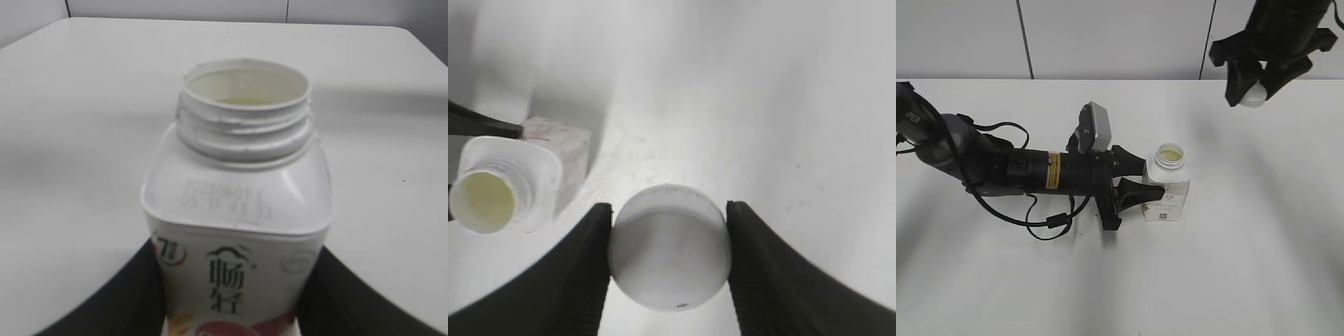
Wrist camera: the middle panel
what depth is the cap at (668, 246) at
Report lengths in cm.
About 10.3 cm
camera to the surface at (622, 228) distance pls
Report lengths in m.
About 0.103 m
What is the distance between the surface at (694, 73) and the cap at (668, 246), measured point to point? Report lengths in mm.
About 201 mm
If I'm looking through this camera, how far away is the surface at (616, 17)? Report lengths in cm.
About 27.2 cm
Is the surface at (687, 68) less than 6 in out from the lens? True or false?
False
